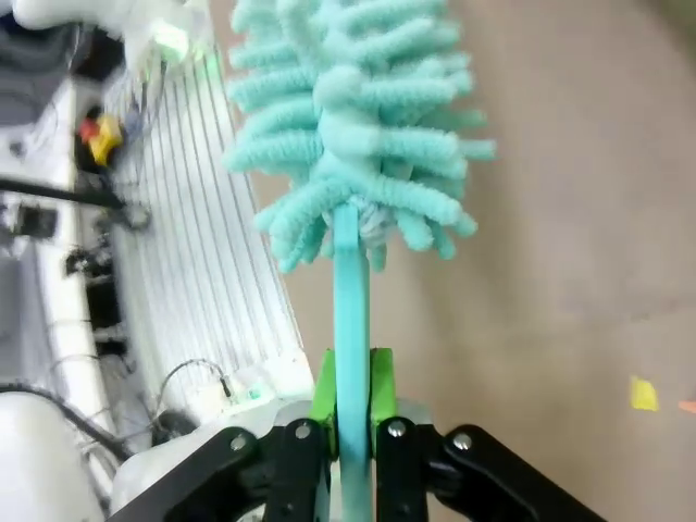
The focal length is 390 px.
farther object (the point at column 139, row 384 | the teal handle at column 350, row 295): the point at column 139, row 384
